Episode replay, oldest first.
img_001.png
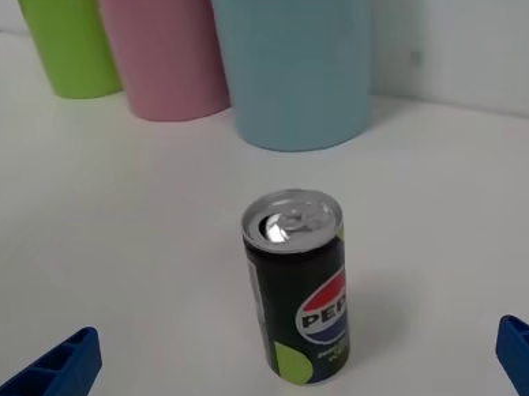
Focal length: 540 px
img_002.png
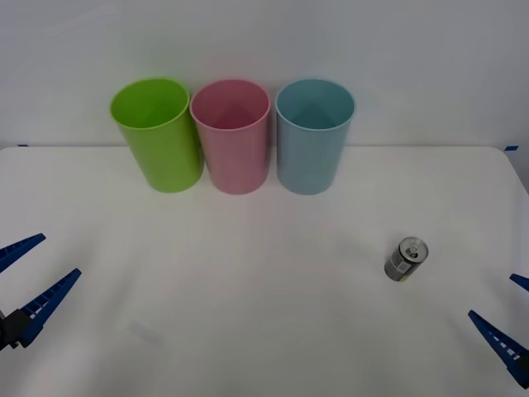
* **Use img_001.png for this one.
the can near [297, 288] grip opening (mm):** 48
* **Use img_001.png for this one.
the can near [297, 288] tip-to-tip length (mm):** 112
